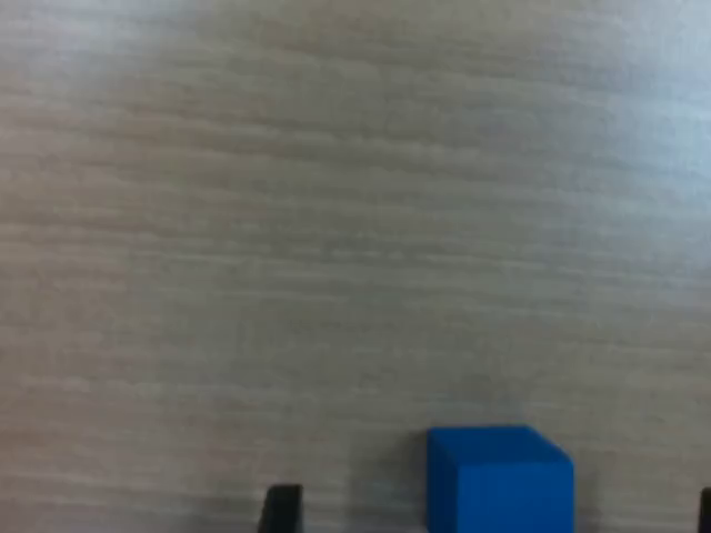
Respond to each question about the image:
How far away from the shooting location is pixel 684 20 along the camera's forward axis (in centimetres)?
16.3

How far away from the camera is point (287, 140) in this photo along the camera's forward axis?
6.08 inches

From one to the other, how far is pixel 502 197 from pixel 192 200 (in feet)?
0.236

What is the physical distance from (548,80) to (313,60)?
0.180 feet

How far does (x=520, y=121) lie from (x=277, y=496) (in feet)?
0.328

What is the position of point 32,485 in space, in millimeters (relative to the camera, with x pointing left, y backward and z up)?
(72, -154, -49)

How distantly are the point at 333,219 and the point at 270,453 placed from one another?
0.057 meters

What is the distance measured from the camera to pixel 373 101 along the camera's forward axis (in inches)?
6.14

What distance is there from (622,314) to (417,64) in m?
0.078

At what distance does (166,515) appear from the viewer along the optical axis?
0.519 ft

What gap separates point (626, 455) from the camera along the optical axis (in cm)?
17.0

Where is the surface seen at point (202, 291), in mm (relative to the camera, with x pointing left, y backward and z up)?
(35, -155, -5)

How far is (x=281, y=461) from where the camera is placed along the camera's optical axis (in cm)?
16.0

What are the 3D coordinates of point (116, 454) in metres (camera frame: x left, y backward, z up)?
(0.054, -0.156, -0.042)

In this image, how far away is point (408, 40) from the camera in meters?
0.156

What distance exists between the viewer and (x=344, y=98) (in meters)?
0.155

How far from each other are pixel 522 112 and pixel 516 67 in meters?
0.011

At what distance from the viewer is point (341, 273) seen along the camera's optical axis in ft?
0.519
